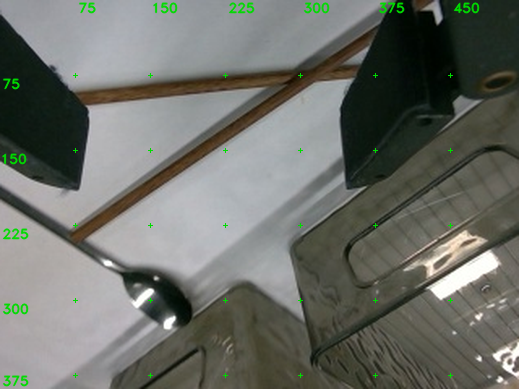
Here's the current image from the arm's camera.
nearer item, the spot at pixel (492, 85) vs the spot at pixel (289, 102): The spot at pixel (492, 85).
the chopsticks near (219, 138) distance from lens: 17.9 centimetres.
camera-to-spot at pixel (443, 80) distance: 6.7 centimetres.
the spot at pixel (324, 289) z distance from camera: 17.6 centimetres.
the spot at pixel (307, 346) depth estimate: 23.7 centimetres.
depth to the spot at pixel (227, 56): 16.1 centimetres.
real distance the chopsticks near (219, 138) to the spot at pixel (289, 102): 3.9 centimetres.
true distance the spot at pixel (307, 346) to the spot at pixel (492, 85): 21.2 centimetres.
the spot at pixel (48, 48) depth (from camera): 15.0 centimetres.
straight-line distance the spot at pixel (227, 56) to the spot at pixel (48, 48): 8.0 centimetres.
